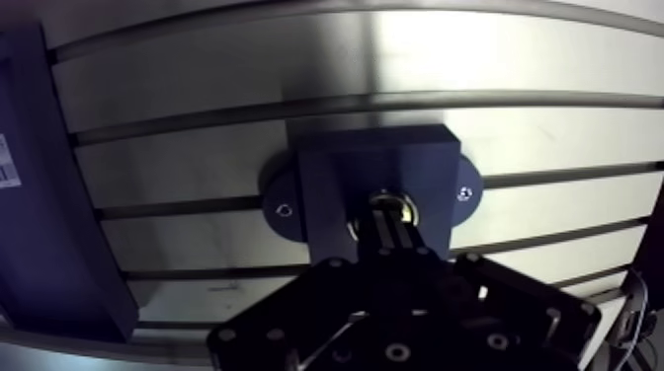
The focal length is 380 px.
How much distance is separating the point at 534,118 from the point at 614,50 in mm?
72

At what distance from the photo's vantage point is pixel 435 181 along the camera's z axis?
17.3cm

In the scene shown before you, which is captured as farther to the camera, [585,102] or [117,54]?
[585,102]

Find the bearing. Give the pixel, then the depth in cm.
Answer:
[405, 205], 17.4 cm

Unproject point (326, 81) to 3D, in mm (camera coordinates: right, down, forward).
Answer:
(4, -51, 173)

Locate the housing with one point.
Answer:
(331, 178)

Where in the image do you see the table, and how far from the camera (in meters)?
(513, 60), 0.167 meters

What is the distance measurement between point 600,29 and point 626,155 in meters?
0.093

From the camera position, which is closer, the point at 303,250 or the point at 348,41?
the point at 348,41

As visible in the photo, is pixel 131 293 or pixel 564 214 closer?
pixel 564 214

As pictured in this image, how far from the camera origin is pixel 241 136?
185 millimetres

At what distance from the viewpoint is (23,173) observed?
0.182 m

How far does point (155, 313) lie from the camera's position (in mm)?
246

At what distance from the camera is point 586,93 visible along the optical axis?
0.593ft

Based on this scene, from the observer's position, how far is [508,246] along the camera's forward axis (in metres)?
0.230

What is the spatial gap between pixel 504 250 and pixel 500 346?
0.172 metres

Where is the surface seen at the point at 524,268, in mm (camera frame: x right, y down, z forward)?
(147, 57, 237)

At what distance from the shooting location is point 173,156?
189mm

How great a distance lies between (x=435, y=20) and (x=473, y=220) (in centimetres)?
11.9

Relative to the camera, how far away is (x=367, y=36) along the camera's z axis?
0.162 meters
